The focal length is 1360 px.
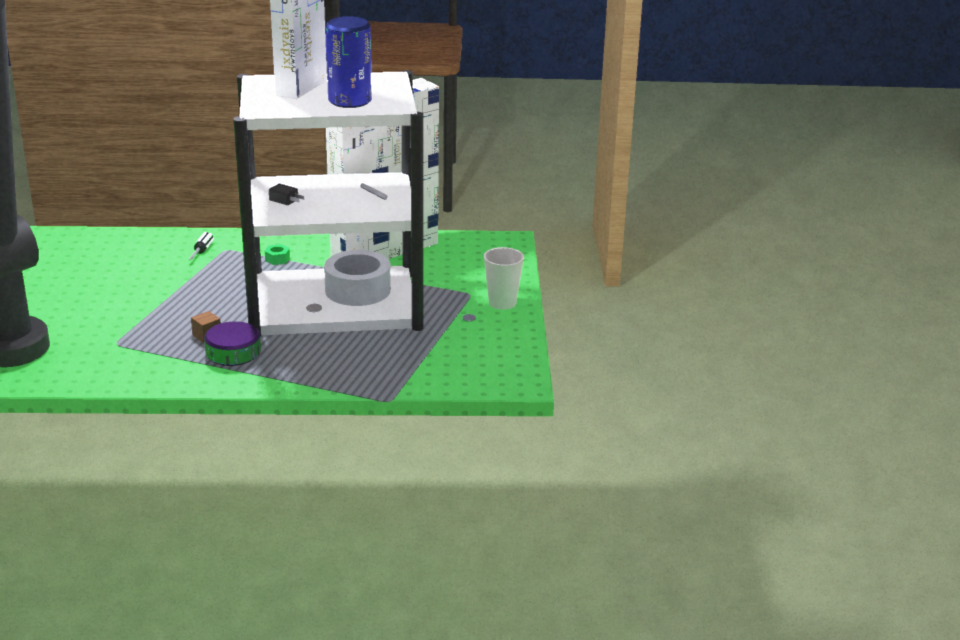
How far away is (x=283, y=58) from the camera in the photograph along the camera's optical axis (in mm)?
2030

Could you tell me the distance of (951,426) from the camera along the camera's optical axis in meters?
3.139

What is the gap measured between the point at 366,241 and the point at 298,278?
14.2 centimetres

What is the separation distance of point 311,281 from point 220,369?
280 mm

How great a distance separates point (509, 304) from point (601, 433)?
0.913m

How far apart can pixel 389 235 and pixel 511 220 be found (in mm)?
1718

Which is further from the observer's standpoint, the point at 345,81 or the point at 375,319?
the point at 375,319

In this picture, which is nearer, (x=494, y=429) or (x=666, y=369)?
(x=494, y=429)

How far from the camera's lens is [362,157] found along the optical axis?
7.460ft

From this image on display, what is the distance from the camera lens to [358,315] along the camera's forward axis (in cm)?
218.4

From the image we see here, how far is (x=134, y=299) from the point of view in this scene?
88.87 inches

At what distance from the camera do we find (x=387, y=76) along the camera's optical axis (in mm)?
2153

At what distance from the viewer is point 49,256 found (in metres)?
2.389

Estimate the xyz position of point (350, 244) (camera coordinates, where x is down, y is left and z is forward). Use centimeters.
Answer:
(-13.0, 22.2, 233.3)

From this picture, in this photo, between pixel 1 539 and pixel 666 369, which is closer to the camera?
pixel 1 539

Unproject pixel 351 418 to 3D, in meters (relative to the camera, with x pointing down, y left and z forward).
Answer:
(0.226, 0.295, 3.119)

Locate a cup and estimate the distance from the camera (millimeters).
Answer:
[503,276], 2213 millimeters

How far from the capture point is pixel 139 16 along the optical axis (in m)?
3.398
